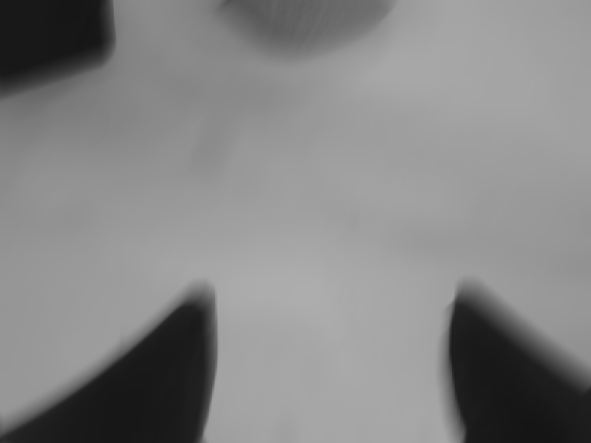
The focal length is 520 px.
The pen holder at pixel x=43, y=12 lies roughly 10 in from the fingertips.
